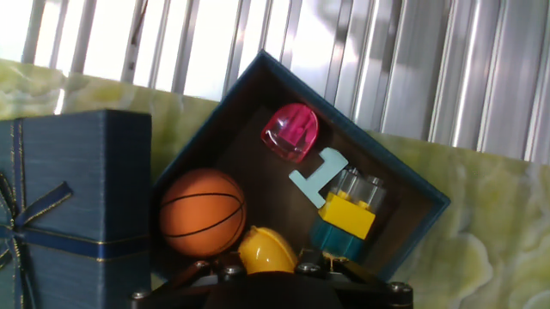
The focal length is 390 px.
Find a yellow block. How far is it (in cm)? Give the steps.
Location: (348, 215)
Opposite edges: (325, 203), (370, 225)
Apparent span = sqrt((370 - 325)**2 + (225 - 203)**2) = 50 px
Real span ~ 3.4 cm
Depth = focal length * real span / apparent span = 390 * 3.4 / 50 = 26.5 cm
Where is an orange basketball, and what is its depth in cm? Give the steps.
Location: (203, 211)
Opposite edges: (160, 212), (245, 212)
Apparent span = 245 - 160 = 85 px
Real span ~ 5.5 cm
Depth = focal length * real span / apparent span = 390 * 5.5 / 85 = 25.2 cm
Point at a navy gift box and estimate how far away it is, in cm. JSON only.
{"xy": [226, 147], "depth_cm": 30.1}
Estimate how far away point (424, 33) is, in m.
0.309
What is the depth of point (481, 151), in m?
0.307
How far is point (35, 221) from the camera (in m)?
0.231
